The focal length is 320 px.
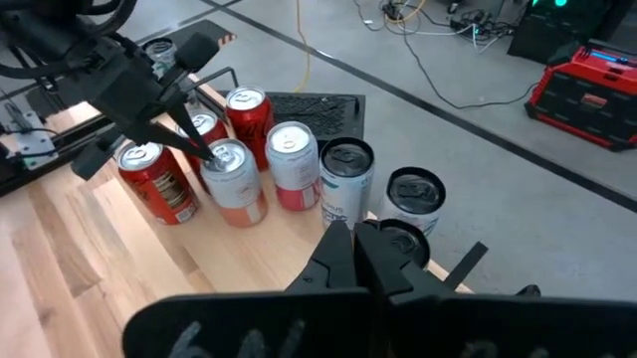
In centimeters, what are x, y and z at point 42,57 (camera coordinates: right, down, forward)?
(-25.0, -11.1, 28.1)

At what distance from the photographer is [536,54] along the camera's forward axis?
2.173 m

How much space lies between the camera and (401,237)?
26.1cm

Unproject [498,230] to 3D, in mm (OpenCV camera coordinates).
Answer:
(770, 214, 1405)

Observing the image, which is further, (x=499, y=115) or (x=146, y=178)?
(x=499, y=115)

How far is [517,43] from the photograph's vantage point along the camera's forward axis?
2.221m

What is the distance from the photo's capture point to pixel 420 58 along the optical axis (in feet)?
7.638

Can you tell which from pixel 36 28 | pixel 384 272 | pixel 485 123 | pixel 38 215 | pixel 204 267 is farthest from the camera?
pixel 485 123

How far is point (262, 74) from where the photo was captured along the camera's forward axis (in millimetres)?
2313

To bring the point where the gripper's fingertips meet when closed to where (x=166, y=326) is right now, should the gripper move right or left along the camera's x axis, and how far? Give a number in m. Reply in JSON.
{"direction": "left", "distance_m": 0.028}

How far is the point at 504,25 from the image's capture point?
2451 millimetres

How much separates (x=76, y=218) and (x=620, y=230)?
6.254 ft

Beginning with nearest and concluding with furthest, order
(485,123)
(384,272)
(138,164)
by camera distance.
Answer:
(384,272) < (138,164) < (485,123)

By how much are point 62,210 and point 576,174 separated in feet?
6.562

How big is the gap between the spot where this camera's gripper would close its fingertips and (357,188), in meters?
0.215

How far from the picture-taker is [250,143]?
1.540 ft

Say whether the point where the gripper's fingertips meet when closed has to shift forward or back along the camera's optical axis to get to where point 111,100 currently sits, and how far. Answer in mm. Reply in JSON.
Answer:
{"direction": "forward", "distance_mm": 149}

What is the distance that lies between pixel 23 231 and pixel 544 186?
1.872 meters

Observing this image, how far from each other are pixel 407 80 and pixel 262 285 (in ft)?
6.709

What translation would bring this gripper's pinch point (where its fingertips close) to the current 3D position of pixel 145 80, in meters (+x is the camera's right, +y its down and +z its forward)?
(-0.161, -0.105, 0.159)

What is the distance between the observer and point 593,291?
47.71 inches

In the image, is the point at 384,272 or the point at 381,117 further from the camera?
the point at 381,117

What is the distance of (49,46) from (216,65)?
7.692ft

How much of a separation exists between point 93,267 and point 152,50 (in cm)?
37.8

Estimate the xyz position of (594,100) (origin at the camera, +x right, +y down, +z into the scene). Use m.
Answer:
(1.354, -0.405, 1.580)

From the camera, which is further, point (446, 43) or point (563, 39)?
point (446, 43)

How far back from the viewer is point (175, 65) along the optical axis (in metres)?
0.329
